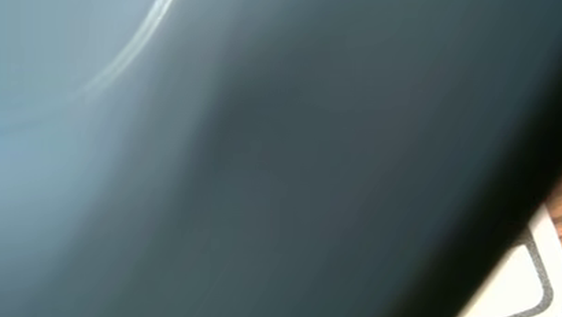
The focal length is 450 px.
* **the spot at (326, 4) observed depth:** 112 millimetres
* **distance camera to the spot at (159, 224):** 115 millimetres
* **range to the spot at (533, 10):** 115 millimetres
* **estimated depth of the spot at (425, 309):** 114 millimetres
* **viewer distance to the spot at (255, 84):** 112 millimetres
